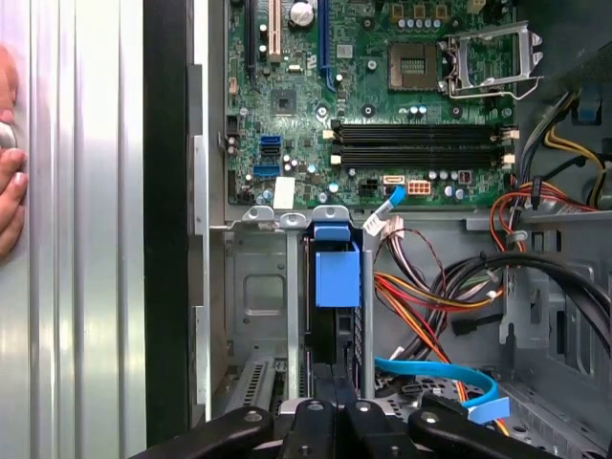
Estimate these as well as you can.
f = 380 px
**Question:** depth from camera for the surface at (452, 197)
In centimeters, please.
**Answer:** 32.6 centimeters, roughly.

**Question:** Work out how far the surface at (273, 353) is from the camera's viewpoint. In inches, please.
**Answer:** I'd estimate 13.3 inches.

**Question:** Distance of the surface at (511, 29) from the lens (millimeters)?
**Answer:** 307 millimeters from the camera.

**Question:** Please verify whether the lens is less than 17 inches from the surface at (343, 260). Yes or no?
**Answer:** yes

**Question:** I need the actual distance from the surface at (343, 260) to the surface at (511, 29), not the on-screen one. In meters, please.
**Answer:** roughly 0.267 meters

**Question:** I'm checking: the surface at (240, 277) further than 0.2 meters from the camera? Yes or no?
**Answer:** yes

